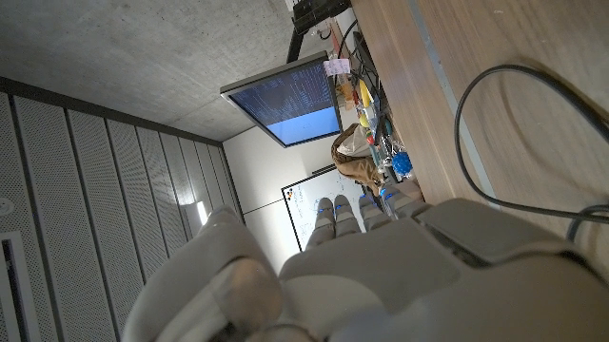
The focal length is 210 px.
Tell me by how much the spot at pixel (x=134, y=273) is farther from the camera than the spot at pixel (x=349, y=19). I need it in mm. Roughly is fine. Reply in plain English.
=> Along the optical axis, the spot at pixel (x=134, y=273) lies beyond the spot at pixel (x=349, y=19) by 519 millimeters.
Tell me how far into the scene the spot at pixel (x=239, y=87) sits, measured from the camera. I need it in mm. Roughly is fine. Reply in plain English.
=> The spot at pixel (x=239, y=87) lies at roughly 692 millimeters from the camera.
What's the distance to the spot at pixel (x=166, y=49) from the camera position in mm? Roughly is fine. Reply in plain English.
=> The camera sees the spot at pixel (x=166, y=49) at a depth of 1182 millimeters.
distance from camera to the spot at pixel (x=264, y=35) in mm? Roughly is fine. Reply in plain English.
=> The distance between the lens and the spot at pixel (x=264, y=35) is 1352 millimeters.
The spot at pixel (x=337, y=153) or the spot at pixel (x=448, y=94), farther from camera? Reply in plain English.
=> In this photo, of the spot at pixel (x=337, y=153) and the spot at pixel (x=448, y=94), the more distant one is the spot at pixel (x=337, y=153).
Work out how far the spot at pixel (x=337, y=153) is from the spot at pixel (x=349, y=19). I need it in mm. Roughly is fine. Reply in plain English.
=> distance from the spot at pixel (x=337, y=153) to the spot at pixel (x=349, y=19) is roughly 789 millimeters
